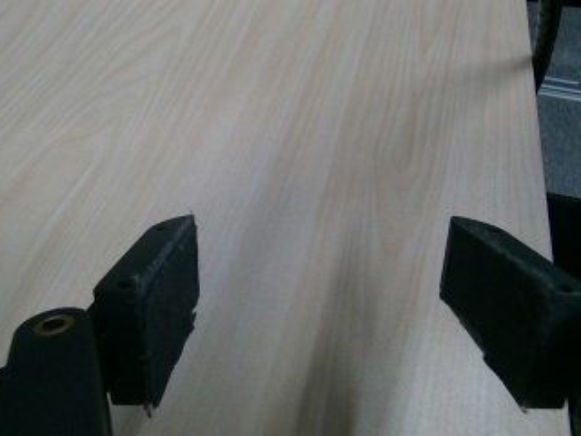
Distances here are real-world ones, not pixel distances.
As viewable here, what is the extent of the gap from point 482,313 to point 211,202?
13.8cm

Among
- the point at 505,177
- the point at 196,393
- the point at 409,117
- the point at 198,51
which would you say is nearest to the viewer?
the point at 196,393

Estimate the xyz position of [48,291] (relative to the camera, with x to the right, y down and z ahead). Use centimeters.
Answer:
(-10.5, 3.2, 16.9)

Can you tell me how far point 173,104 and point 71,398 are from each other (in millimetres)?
206

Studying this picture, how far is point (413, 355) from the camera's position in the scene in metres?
0.15

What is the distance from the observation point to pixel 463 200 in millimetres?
194

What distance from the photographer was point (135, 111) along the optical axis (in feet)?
0.75

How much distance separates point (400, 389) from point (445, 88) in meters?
0.18

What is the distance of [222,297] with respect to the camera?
168 millimetres

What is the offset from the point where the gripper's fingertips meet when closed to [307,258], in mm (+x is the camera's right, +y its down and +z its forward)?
(-1, 11, 64)

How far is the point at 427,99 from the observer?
0.23m

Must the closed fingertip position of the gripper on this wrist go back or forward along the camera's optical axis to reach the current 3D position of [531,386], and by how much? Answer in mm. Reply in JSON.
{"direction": "back", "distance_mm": 41}

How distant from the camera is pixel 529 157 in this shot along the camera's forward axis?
0.21 metres

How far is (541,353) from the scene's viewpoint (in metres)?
0.07

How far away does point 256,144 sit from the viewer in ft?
0.70

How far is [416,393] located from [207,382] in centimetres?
7.9

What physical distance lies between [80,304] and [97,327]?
113mm

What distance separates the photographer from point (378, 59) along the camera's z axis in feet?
0.83

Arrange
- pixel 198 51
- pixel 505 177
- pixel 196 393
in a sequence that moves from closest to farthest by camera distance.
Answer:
pixel 196 393, pixel 505 177, pixel 198 51

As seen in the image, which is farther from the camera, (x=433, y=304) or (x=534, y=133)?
(x=534, y=133)

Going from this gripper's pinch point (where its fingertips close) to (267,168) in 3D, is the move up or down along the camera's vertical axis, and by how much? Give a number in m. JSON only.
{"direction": "up", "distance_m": 0.034}

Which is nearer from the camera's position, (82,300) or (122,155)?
(82,300)

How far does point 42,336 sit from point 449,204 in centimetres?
17.7

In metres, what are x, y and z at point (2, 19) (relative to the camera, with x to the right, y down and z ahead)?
(-0.211, -0.146, 0.284)

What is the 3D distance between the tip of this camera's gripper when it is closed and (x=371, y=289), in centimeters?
6.6

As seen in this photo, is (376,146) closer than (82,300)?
No

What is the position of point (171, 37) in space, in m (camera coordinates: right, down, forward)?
(-0.082, -0.124, 0.269)
